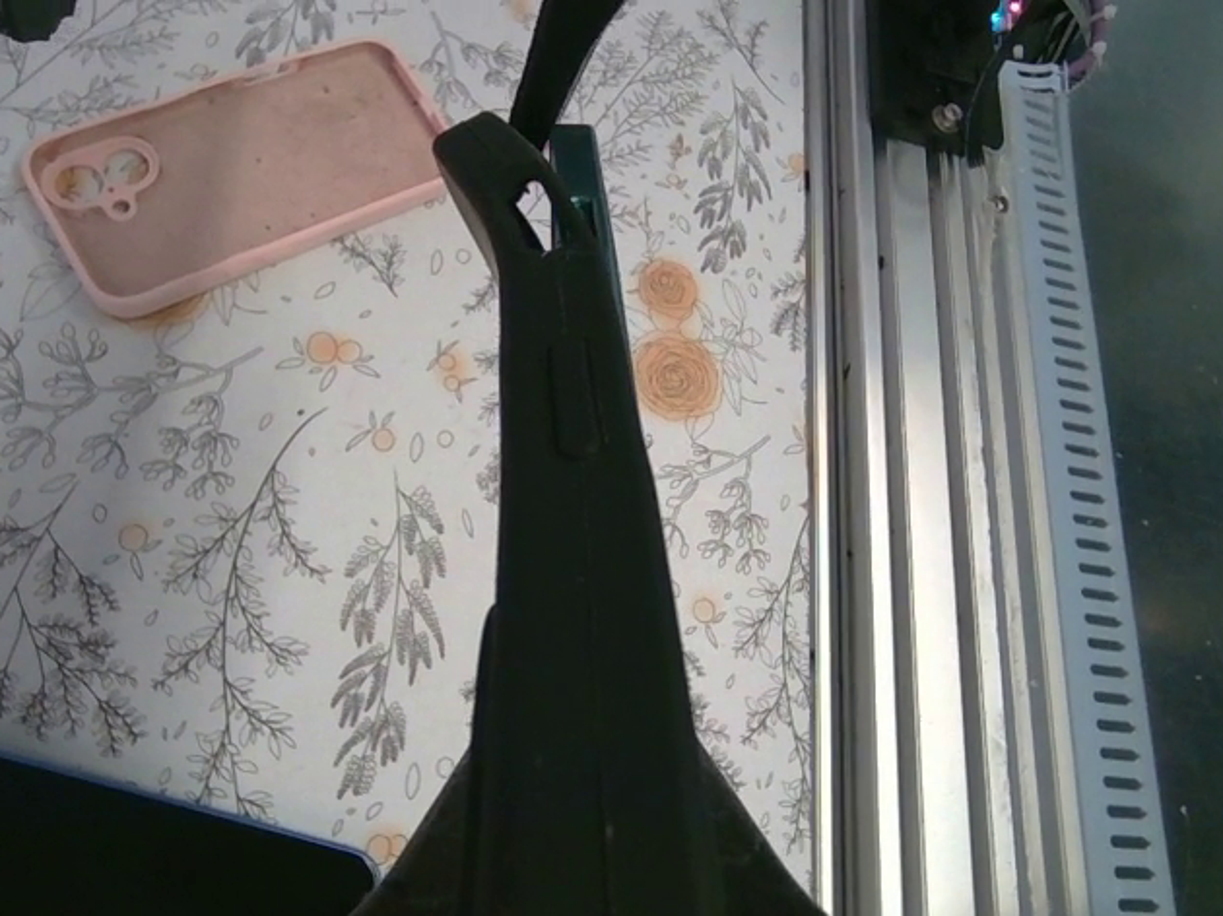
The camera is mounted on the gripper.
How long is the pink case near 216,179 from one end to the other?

It's about 154 millimeters long.

